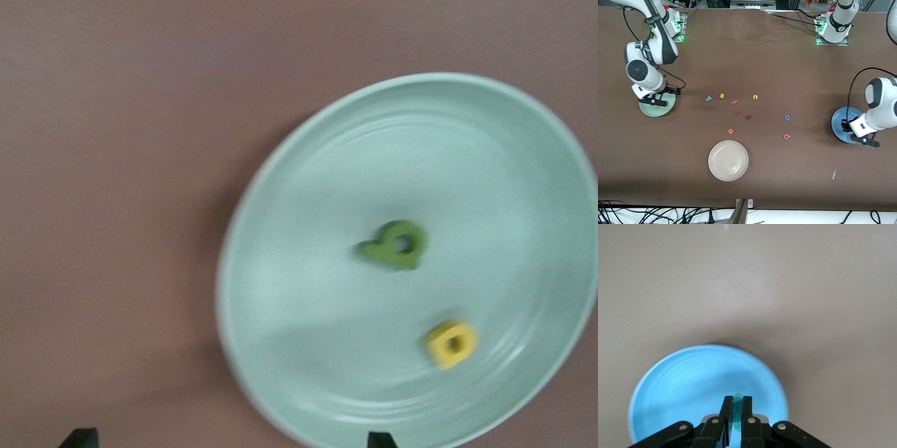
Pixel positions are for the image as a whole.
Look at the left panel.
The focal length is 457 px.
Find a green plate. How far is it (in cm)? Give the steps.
Position in the image: (277, 381)
Edge pixels: (247, 395), (574, 138)
Apparent span = √((574 - 247)² + (395 - 138)²) = 416 px
Physical span ≈ 20.1 cm
Distance = focal length · physical span / apparent span = 457 · 20.1 / 416 = 22.1 cm
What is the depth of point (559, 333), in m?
0.251
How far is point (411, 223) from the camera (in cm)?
23.4
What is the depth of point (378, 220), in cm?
23.4
